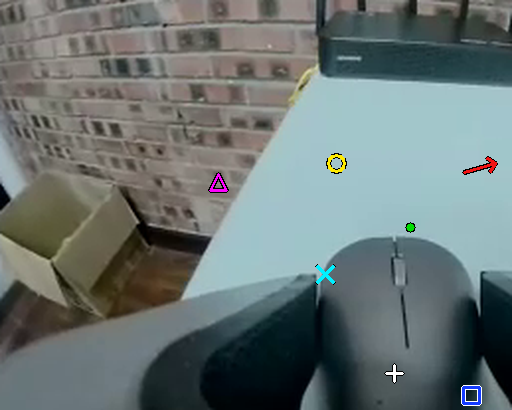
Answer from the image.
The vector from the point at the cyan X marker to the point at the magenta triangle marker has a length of eighty-two centimetres.
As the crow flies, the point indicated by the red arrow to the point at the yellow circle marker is eleven centimetres.
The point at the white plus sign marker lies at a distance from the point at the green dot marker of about ten centimetres.
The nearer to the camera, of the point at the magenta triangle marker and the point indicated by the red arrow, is the point indicated by the red arrow.
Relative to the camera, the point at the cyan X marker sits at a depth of nine centimetres.
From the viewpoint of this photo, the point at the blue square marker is six centimetres away.
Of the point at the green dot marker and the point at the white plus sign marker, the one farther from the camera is the point at the green dot marker.
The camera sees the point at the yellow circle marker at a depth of nineteen centimetres.
